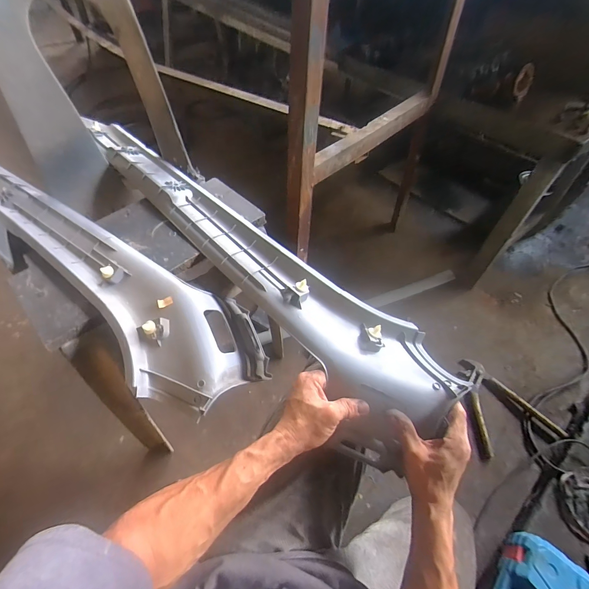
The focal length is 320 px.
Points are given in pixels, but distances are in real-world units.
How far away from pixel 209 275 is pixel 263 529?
0.36 m

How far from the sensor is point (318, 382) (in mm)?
401

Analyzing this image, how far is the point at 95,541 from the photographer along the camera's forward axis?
23.6 cm

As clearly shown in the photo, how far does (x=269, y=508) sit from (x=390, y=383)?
220mm

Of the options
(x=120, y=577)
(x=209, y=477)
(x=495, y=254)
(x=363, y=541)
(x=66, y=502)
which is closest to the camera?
(x=120, y=577)

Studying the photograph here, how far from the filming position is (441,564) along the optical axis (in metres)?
0.35

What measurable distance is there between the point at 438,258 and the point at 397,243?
153 mm

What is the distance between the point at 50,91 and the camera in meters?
0.51

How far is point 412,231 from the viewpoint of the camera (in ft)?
3.77

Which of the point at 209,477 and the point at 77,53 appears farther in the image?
the point at 77,53

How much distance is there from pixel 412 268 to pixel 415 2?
2.387ft

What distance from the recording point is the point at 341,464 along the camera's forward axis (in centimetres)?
43.9

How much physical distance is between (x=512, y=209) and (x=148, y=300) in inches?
38.07

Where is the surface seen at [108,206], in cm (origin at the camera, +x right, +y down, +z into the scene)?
(-38.0, -17.8, 62.9)

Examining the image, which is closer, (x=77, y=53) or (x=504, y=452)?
(x=504, y=452)

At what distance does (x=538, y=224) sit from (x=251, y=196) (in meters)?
1.11

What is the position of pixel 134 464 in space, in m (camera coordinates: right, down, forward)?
(-0.362, 0.385, 0.676)

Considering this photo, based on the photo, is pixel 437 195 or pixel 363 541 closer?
pixel 363 541

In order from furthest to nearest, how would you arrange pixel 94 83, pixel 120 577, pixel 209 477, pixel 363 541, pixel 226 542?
1. pixel 94 83
2. pixel 363 541
3. pixel 226 542
4. pixel 209 477
5. pixel 120 577

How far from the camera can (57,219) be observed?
52.0 cm

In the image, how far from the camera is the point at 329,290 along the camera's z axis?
0.48 meters

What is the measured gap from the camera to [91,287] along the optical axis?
1.436 ft

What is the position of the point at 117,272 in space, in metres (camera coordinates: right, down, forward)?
(-0.259, -0.031, 0.449)
